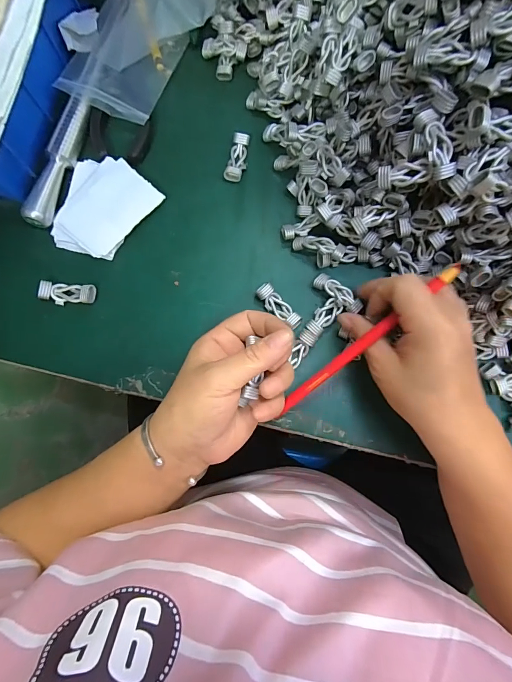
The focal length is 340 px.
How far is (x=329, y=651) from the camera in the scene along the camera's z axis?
178 millimetres

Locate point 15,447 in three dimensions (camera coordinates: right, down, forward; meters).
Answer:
(-0.694, 0.307, 0.996)

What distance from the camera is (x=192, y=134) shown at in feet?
1.04

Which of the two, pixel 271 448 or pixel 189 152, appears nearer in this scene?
pixel 189 152

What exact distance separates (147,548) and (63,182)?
296 millimetres

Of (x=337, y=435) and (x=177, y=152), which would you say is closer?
(x=337, y=435)

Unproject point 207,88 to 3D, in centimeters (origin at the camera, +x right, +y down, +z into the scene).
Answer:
(-4.6, -23.8, 32.6)

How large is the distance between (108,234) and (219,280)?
100mm

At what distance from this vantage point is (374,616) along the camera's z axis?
0.19m

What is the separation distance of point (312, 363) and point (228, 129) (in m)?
0.23

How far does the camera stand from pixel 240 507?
0.847 ft

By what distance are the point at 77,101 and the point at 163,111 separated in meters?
0.07

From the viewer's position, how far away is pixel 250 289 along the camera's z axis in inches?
11.84

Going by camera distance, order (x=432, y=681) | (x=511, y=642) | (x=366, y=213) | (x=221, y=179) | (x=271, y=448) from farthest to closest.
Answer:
(x=271, y=448) → (x=221, y=179) → (x=366, y=213) → (x=511, y=642) → (x=432, y=681)

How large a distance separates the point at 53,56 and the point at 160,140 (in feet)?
0.35

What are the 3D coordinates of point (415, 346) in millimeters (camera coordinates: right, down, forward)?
(103, 4, 224)

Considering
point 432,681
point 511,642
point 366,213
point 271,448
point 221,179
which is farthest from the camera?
point 271,448

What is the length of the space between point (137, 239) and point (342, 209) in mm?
177

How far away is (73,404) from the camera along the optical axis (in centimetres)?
102.2

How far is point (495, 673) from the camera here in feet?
0.55

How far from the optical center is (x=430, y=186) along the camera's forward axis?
0.27 m

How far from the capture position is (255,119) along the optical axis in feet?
1.05

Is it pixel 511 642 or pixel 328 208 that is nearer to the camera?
pixel 511 642
